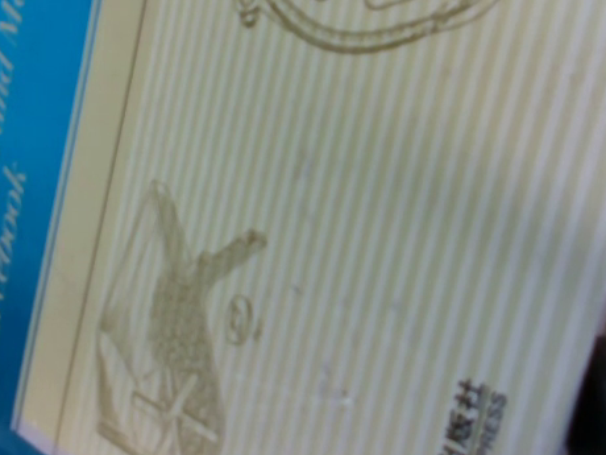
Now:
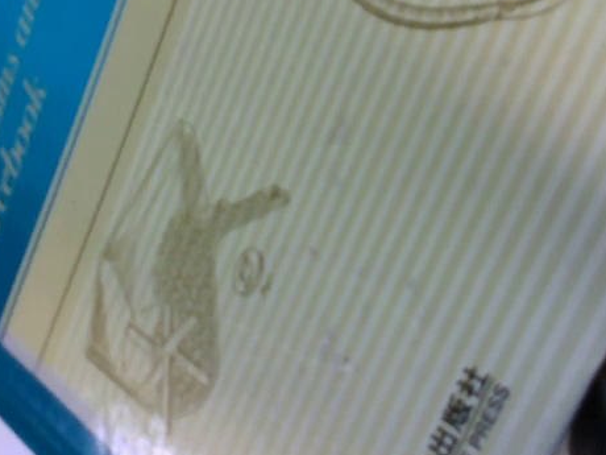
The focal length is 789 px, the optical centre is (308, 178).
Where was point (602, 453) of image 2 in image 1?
on the gripper
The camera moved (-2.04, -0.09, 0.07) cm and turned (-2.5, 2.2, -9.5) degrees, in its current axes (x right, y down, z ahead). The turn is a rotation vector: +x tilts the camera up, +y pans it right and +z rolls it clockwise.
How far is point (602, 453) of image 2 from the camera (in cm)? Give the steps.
In image 1: it moves with the camera, so can't triangulate
Depth by eye ≈ 9.9 cm
